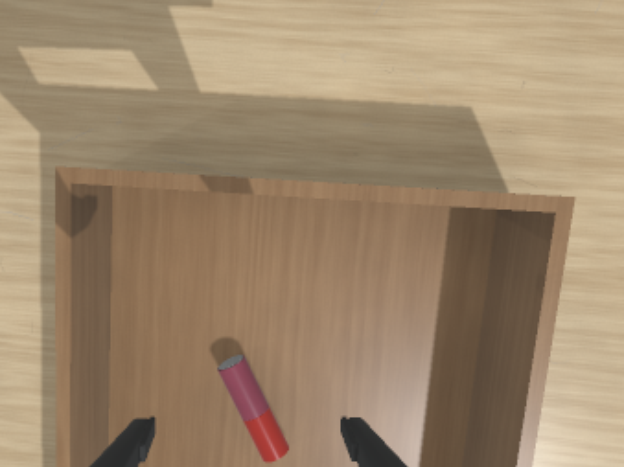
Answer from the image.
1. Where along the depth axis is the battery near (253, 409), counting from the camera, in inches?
It's roughly 9.1 inches from the lens.
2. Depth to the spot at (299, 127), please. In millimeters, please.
The camera is 237 millimeters from the spot at (299, 127).
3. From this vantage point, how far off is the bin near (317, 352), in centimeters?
24.6 centimeters from the camera.
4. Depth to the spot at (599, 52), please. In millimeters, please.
Approximately 243 millimeters.
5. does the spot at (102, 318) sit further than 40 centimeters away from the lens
No.
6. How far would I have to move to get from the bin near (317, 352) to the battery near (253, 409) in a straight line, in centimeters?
Estimated: 4.0 centimeters.
